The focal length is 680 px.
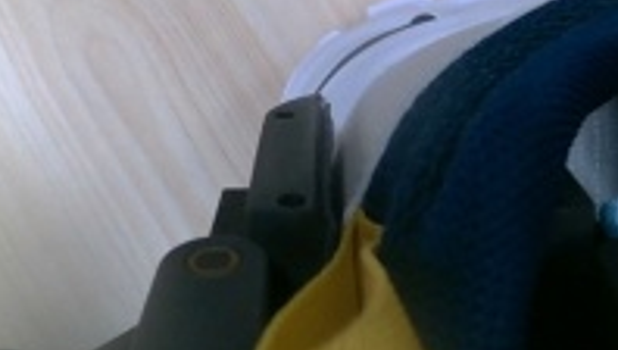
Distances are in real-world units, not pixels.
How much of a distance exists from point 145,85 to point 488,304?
0.117 metres

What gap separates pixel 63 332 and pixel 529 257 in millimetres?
140

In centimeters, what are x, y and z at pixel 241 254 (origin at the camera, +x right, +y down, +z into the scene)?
(-0.7, 0.9, 7.7)

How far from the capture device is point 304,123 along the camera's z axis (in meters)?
0.105

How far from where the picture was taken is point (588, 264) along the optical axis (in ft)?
0.249

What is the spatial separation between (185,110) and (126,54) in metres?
0.021

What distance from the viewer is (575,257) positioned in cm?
7.8

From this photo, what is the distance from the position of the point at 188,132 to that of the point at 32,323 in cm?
6.6

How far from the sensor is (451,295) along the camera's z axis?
0.074 m

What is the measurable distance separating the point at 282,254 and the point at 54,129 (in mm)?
112

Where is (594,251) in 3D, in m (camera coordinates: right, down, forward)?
(0.032, 0.008, 0.076)

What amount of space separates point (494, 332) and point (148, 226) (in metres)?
0.116

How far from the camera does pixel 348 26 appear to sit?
15.5 centimetres

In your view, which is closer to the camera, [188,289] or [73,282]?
[188,289]

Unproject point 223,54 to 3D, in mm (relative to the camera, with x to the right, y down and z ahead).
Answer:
(-21, -29, 162)

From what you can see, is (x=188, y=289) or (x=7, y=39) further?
(x=7, y=39)

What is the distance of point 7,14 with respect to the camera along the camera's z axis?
0.172 metres

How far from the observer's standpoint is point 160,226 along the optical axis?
0.171 meters

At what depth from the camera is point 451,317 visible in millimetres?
73

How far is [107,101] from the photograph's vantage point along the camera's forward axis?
0.170m
